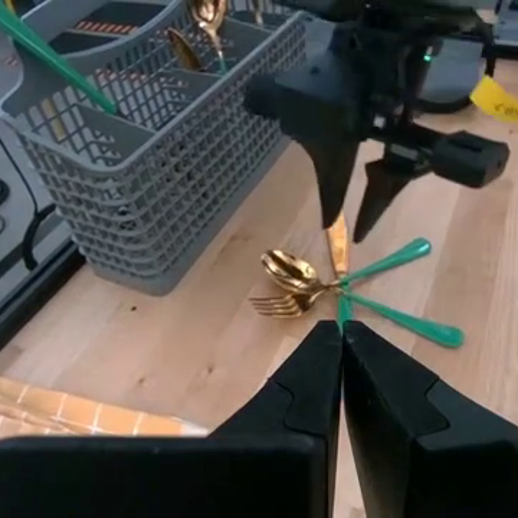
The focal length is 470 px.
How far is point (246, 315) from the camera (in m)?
0.380
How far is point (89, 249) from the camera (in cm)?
40.1
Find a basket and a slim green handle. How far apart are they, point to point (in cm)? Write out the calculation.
Basket: pixel (148, 173), depth ≈ 34.1 cm
Slim green handle: pixel (446, 335), depth ≈ 34.9 cm
Difference in the image plane ≈ 25.2 cm
Depth difference = 34.9 − 34.1 = 0.8 cm
Distance = √(difference in the image plane² + depth difference²) = √(25.2² + 0.8²) = 25.2 cm
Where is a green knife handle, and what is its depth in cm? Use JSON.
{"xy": [417, 249], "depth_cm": 41.5}
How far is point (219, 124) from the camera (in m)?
0.402
